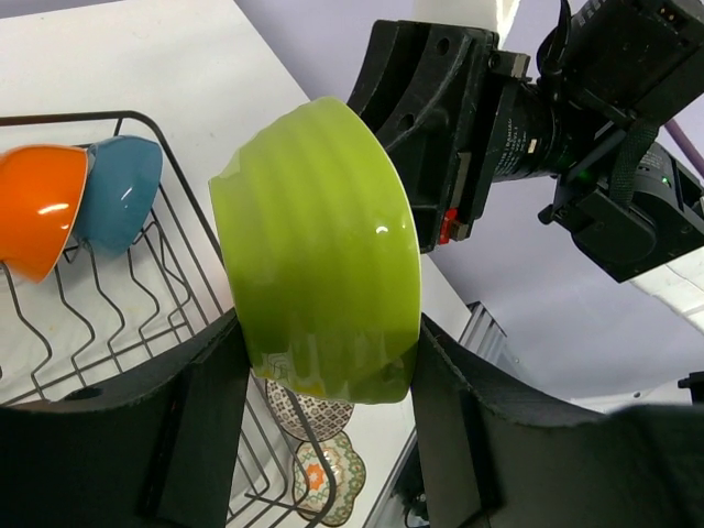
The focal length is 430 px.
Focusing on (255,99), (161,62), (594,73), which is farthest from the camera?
(255,99)

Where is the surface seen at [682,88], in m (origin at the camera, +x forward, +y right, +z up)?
(0.208, 0.162, 0.087)

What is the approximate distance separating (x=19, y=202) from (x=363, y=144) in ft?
0.995

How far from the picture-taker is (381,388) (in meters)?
0.132

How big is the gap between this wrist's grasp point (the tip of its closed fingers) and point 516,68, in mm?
128

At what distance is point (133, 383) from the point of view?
8.2 cm

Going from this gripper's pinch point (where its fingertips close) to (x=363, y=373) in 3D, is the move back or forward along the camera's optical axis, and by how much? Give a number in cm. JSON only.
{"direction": "back", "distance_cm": 2.2}

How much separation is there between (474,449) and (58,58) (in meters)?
0.598

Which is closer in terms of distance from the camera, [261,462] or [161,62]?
[261,462]

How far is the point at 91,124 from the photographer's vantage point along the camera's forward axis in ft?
1.565

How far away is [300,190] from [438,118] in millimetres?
102

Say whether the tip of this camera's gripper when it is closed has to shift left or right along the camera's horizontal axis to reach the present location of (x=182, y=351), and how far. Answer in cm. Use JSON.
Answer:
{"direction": "left", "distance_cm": 3.4}

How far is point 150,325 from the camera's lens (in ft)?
1.451

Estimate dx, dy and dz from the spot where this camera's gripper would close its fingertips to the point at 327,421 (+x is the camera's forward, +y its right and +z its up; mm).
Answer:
(334, -20, -157)

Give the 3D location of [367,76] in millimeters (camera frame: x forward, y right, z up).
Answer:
(207, 8, 92)

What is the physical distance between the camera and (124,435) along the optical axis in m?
0.062

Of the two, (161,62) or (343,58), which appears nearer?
(161,62)

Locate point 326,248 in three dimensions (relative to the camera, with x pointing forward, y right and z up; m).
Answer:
(0.111, -0.006, 0.005)

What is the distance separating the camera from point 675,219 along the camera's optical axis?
239 mm

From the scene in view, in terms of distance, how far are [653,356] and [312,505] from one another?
599mm

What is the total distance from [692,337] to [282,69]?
76.8 cm

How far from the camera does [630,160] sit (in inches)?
9.08

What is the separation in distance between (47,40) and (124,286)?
0.298 metres

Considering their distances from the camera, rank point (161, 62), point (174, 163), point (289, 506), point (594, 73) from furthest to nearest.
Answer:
point (161, 62)
point (289, 506)
point (174, 163)
point (594, 73)

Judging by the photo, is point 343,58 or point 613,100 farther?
point 343,58

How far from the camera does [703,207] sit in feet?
0.849

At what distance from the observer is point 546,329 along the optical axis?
78.2 cm
